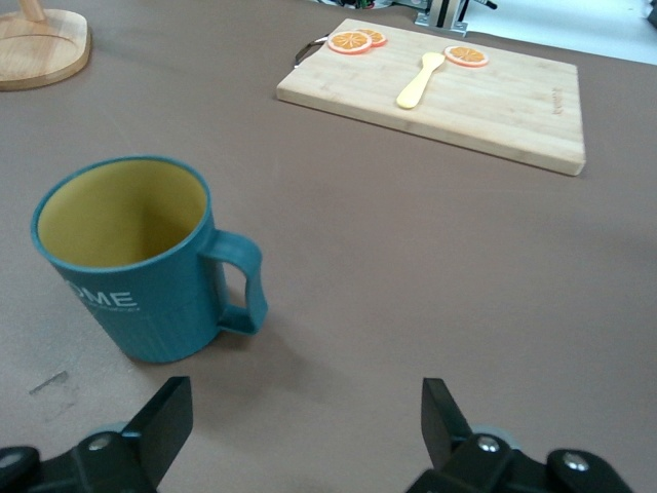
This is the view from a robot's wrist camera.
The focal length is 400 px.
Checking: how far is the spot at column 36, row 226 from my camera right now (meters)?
0.184 metres.
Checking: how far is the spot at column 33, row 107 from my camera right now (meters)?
0.418 metres.
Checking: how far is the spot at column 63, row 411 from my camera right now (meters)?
0.222 metres.
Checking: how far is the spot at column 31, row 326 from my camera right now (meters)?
0.255 metres.
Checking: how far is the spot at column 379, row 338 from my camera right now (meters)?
0.264 metres.
